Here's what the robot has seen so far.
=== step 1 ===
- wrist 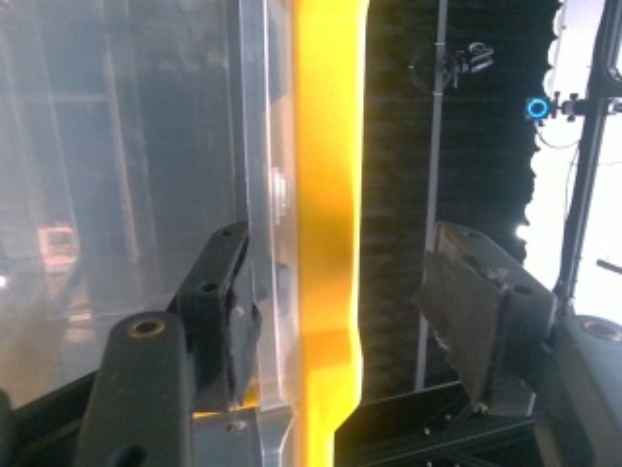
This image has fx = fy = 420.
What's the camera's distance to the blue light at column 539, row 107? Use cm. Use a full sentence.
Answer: From the lens, the blue light at column 539, row 107 is about 143 cm away.
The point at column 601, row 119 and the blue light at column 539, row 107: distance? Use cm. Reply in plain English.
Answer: Straight-line distance, the point at column 601, row 119 to the blue light at column 539, row 107: 20 cm.
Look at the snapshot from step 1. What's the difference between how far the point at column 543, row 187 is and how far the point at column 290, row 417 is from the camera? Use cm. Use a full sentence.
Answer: The distance from the camera to the point at column 543, row 187 exceeds that to the point at column 290, row 417 by 229 cm.
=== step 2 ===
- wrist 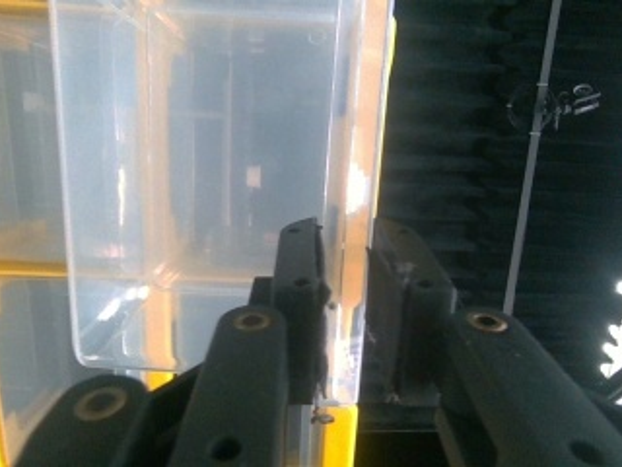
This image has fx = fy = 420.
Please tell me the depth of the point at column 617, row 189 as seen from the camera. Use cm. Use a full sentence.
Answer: From the viewpoint of this photo, the point at column 617, row 189 is 213 cm away.
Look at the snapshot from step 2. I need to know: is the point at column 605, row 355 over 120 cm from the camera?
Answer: yep
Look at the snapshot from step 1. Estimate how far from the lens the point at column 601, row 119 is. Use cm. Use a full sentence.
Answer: The point at column 601, row 119 sits 128 cm from the camera.
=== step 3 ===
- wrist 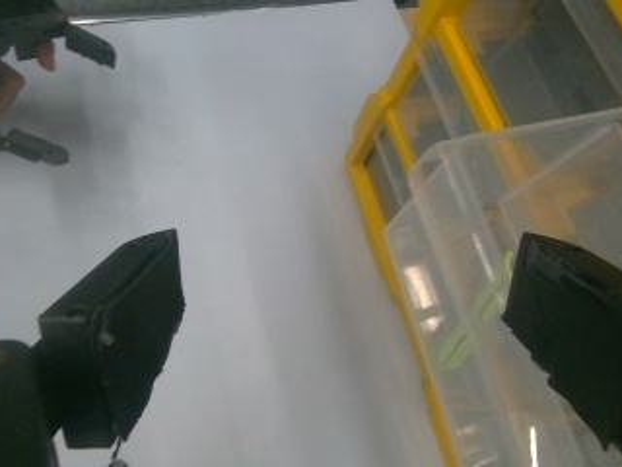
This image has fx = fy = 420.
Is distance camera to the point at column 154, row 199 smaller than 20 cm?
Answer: nope
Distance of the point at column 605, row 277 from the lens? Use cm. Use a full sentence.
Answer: In camera coordinates, the point at column 605, row 277 has a depth of 7 cm.
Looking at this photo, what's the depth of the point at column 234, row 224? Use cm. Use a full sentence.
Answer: The point at column 234, row 224 appears at a camera distance of 42 cm.
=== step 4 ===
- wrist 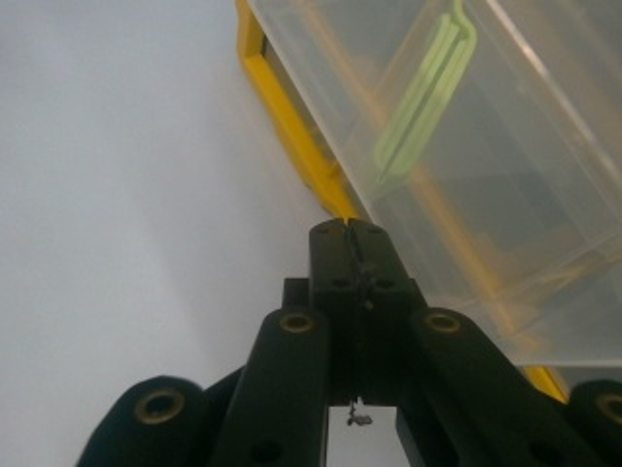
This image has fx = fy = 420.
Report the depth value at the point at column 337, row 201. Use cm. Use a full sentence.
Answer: The point at column 337, row 201 appears at a camera distance of 32 cm.
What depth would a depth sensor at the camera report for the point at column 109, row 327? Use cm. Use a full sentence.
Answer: The point at column 109, row 327 lies at roughly 28 cm from the camera.
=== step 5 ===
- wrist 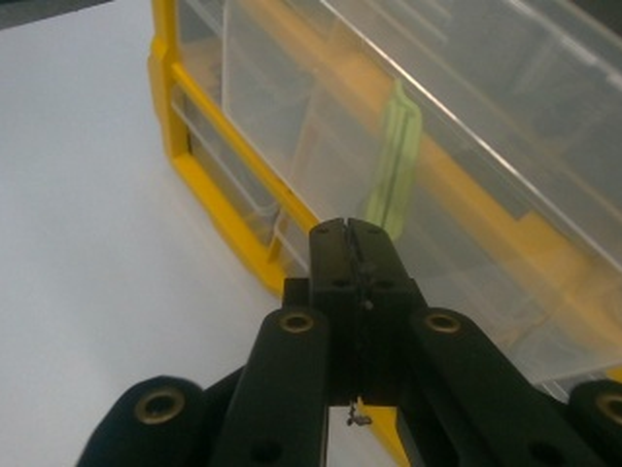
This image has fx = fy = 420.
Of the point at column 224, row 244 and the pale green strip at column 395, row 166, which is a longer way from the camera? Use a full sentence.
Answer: Between the point at column 224, row 244 and the pale green strip at column 395, row 166, the object deeper in the scene is the point at column 224, row 244.
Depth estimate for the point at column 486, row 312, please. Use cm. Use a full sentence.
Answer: The point at column 486, row 312 has a depth from the camera of 15 cm.
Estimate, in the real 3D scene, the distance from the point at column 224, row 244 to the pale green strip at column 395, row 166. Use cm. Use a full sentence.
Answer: The actual distance between the point at column 224, row 244 and the pale green strip at column 395, row 166 is close to 22 cm.
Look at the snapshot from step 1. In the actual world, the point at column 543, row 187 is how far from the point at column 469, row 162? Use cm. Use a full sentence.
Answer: The point at column 469, row 162 lies at a distance from the point at column 543, row 187 of about 52 cm.
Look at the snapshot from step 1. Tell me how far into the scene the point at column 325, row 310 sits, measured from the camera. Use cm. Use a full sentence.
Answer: Relative to the camera, the point at column 325, row 310 sits at a depth of 9 cm.
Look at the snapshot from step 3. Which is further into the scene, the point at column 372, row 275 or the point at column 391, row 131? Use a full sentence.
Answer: Of the two, the point at column 372, row 275 and the point at column 391, row 131, the farther is the point at column 372, row 275.
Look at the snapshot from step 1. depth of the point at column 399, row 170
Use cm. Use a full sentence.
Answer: The estimated depth of the point at column 399, row 170 from the camera is 211 cm.
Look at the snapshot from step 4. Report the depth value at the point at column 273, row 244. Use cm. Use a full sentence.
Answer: The distance from the camera to the point at column 273, row 244 is 32 cm.
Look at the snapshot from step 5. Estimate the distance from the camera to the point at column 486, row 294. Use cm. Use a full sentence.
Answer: Along the camera's viewing axis, the point at column 486, row 294 is 14 cm out.
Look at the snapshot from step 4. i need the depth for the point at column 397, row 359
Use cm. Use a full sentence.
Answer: The distance between the lens and the point at column 397, row 359 is 8 cm.
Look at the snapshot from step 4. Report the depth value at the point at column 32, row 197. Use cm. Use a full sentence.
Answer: From the lens, the point at column 32, row 197 is about 29 cm away.
